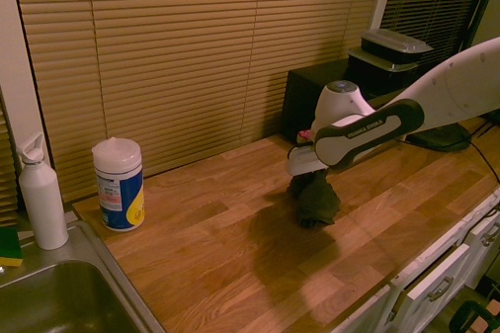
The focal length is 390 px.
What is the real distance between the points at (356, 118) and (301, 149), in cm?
17.4
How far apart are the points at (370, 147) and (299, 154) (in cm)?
24.1
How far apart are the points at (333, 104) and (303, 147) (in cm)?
14.9
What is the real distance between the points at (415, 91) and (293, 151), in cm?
35.3
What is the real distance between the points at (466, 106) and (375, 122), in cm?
14.8
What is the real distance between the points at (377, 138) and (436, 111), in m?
0.109
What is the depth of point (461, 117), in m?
0.662
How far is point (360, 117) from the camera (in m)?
0.856
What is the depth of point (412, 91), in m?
0.686
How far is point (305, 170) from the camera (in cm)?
102.9
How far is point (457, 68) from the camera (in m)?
0.627
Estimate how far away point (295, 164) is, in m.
0.997
